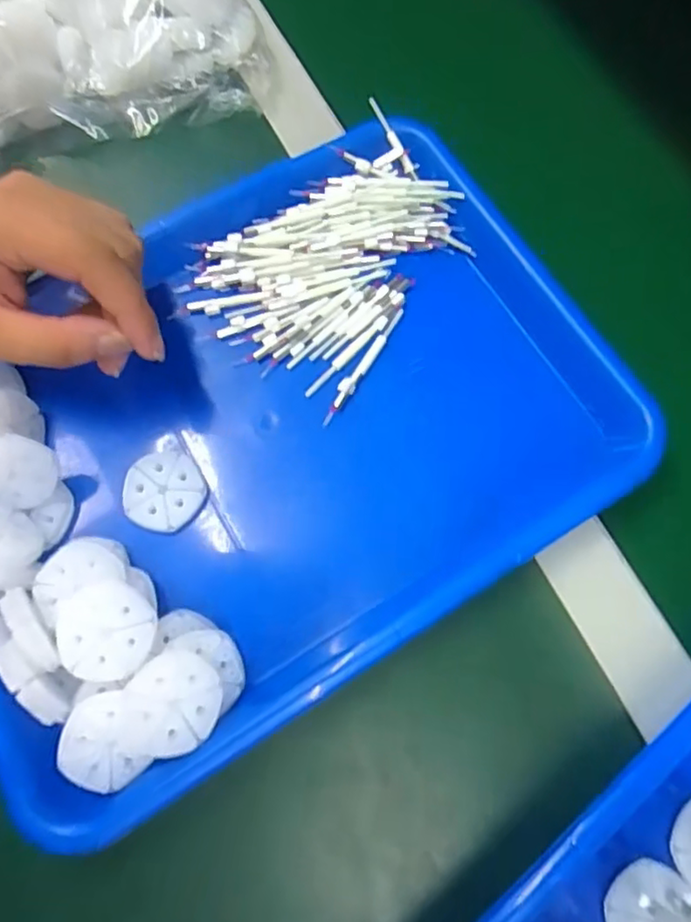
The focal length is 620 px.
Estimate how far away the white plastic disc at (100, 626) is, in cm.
25.9
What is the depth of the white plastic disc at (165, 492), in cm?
30.2
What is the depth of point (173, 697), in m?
0.250
